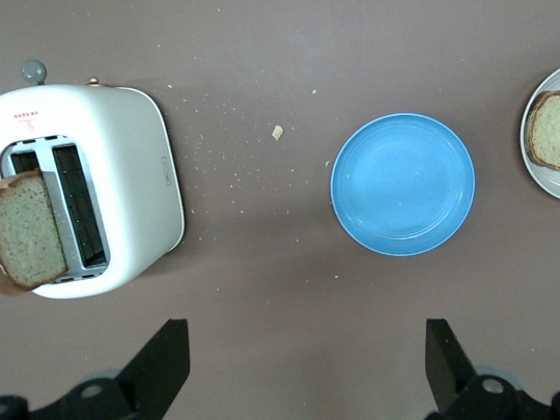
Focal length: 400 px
* **L/R of the toaster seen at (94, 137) w.r.t. gripper:** left
* **L/R of the blue plate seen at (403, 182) w.r.t. gripper:** right
